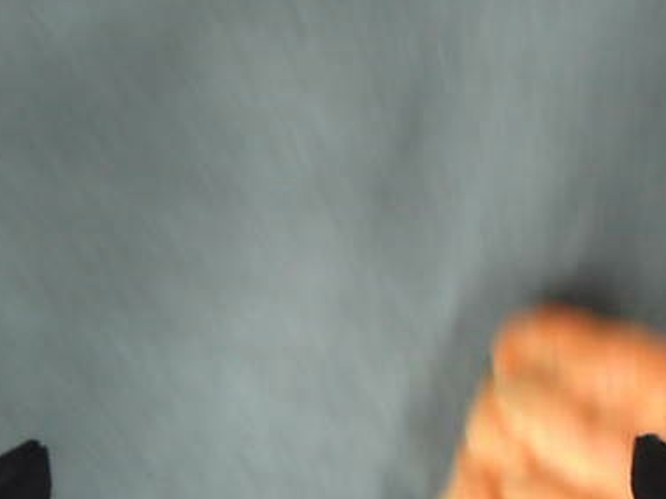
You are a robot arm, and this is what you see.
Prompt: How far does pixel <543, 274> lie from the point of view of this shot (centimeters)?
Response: ~26.2 cm

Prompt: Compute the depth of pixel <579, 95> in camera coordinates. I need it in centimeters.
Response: ~27.0 cm

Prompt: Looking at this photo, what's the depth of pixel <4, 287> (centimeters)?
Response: ~32.4 cm

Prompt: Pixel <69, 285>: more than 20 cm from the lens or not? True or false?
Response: true

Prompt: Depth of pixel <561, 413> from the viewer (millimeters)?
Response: ~223 mm

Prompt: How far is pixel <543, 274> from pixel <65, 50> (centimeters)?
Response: ~21.7 cm

